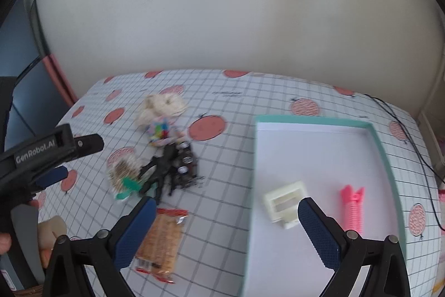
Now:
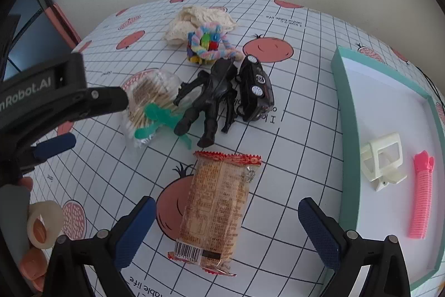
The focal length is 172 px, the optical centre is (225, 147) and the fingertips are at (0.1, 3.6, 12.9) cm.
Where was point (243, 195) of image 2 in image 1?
[175, 233]
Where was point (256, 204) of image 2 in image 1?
[187, 240]
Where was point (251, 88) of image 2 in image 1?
[180, 168]
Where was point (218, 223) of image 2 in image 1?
[160, 247]
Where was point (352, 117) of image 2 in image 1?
[253, 176]
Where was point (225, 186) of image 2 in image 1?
[164, 228]
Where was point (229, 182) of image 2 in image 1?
[166, 225]
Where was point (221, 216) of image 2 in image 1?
[162, 244]
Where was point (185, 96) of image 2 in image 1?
[145, 173]
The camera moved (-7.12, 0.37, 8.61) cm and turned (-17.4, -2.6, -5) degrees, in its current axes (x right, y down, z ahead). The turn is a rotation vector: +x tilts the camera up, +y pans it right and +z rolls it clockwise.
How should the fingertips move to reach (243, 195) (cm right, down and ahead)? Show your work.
Same point in image 1: (175, 233)
Lens distortion: too large to triangulate
Estimated depth ≈ 12.2 cm
Right of the camera = (x - centre x) * depth / focal length = (243 - 225) * 12.2 / 172 = 1.3 cm
Down from the camera = (y - centre y) * depth / focal length = (195 - 147) * 12.2 / 172 = 3.4 cm
From the fingertips = (right, down, depth) - fingertips = (1.3, 3.4, 12.2) - (0.1, 3.6, 12.9) = (1.2, -0.2, -0.7) cm
Is that point where the fingertips would close? yes
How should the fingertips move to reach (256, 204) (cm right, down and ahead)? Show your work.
Same point in image 1: (187, 240)
Lens distortion: too large to triangulate
Estimated depth ≈ 13.3 cm
Right of the camera ≈ 2.5 cm
Down from the camera ≈ 4.7 cm
From the fingertips = (right, down, depth) - fingertips = (2.5, 4.7, 13.3) - (0.1, 3.6, 12.9) = (2.4, 1.1, 0.4) cm
Is that point where the fingertips would close? maybe
